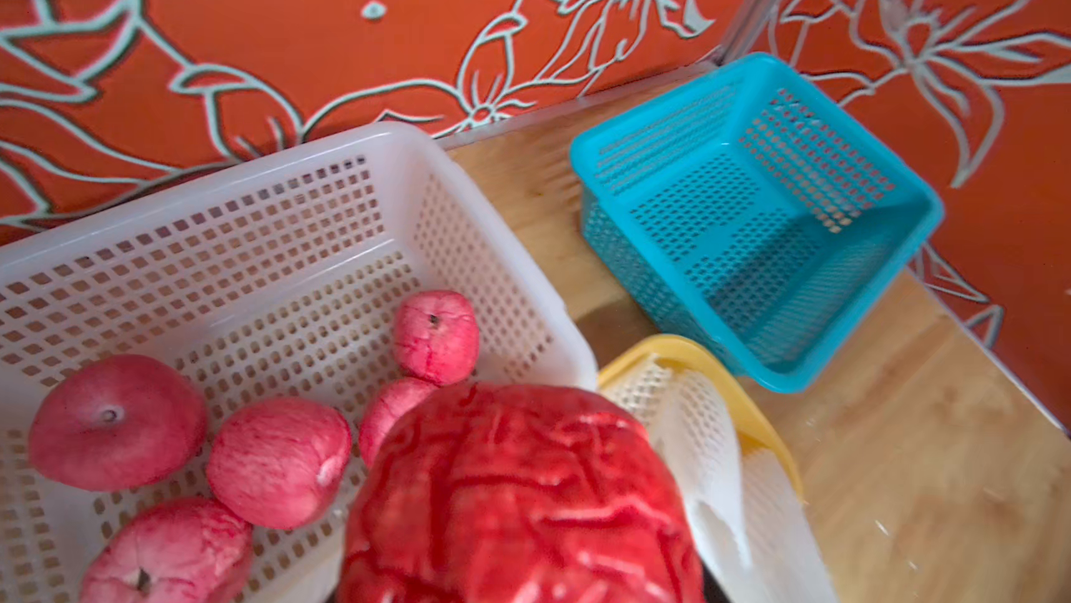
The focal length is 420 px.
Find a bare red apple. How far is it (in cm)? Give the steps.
Location: (118, 430)
Endpoints: (101, 360), (129, 487)
Apparent size = sqrt((129 - 101)^2 + (487 - 360)^2) = 130 px
Physical size: about 7.0 cm
Depth = focal length * physical size / apparent size = 420 * 7.0 / 130 = 22.6 cm
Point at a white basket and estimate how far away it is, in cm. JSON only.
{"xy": [246, 277], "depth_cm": 32.9}
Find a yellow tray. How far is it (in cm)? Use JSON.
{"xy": [680, 355], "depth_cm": 35.0}
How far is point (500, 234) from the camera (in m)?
0.315
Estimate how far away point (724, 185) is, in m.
0.540
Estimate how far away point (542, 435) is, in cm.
6.6
